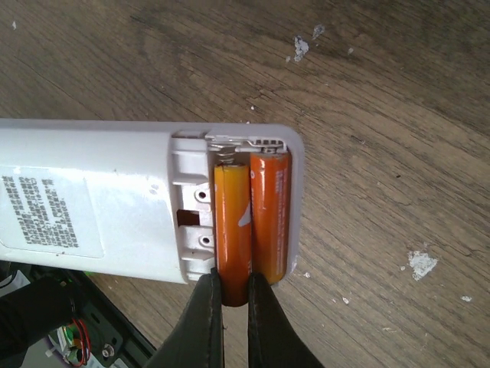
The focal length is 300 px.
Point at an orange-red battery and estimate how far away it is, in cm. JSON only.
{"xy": [232, 178], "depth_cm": 8.0}
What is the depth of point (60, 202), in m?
0.094
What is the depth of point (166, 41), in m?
0.242
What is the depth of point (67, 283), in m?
0.354
